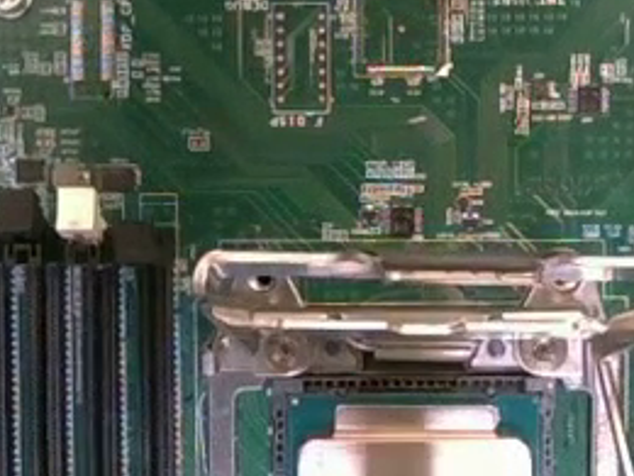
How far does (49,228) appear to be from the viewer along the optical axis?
167 mm

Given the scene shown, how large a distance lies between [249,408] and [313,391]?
0.041 ft

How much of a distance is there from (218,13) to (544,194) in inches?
2.72

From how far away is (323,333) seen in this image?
0.173m

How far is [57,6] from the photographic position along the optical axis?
0.591 ft

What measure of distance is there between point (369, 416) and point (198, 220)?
0.048 m

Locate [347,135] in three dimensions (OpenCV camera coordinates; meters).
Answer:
(0.006, -0.019, 0.178)

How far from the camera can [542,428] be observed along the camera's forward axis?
173 millimetres

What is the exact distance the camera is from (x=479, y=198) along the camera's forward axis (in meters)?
0.177

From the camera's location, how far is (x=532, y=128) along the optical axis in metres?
0.176

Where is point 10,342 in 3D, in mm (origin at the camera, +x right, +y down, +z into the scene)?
(-56, 19, 178)

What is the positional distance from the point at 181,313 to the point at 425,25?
70 millimetres

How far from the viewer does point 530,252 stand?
176 millimetres

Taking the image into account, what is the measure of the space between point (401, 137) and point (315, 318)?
37mm

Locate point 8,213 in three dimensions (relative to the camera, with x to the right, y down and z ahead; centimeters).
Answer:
(-5.2, -0.4, 16.2)

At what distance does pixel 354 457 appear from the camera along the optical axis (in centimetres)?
17.1

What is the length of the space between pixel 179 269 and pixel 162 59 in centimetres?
3.9

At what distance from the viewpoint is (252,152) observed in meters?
0.179
